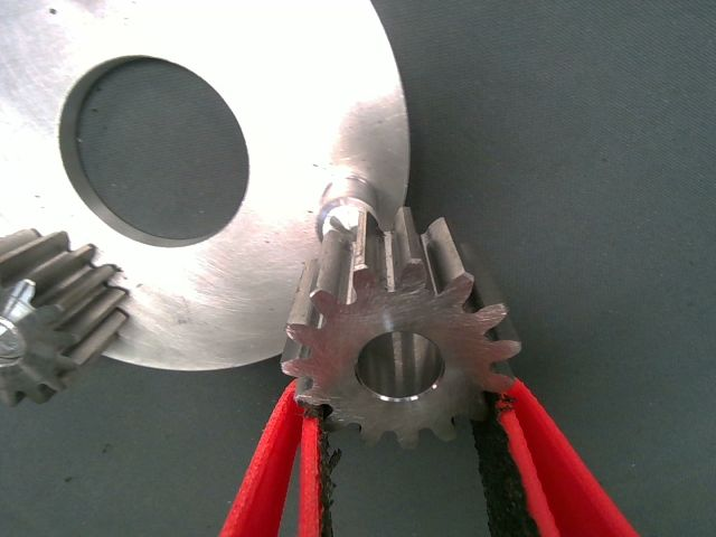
Relative to the camera, the pin at 344,213 sits at a depth of 4.3in.
A straight line from the pin at 344,213 to the point at 6,180 would be 3.7in long.
The point at 6,180 sits 4.6in from the camera.
The point at 439,492 and the point at 594,201 sit about 4.9in from each other.
